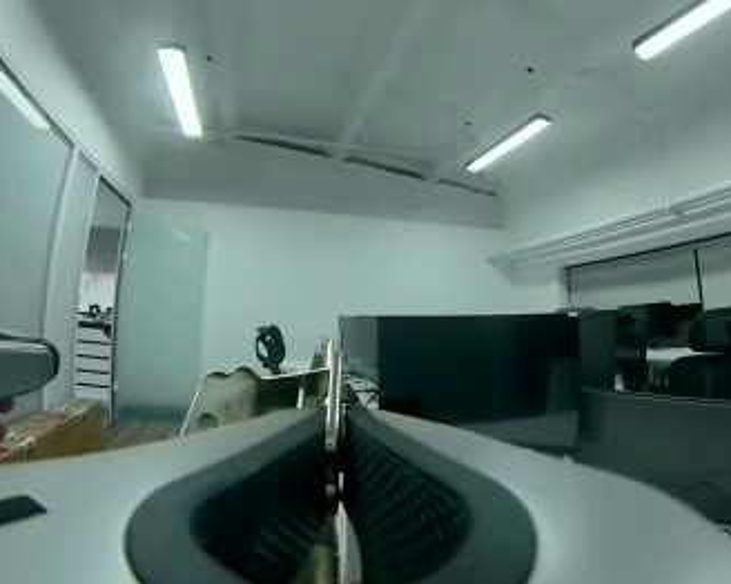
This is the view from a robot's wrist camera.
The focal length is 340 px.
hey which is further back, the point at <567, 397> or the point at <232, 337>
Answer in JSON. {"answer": "point at <232, 337>"}
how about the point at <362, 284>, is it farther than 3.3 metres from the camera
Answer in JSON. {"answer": true}
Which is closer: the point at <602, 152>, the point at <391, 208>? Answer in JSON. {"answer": "point at <602, 152>"}
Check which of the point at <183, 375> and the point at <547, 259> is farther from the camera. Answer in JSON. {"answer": "point at <547, 259>"}
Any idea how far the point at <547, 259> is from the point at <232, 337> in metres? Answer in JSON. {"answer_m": 4.04}
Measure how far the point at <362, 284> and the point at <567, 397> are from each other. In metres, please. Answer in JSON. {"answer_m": 3.52}
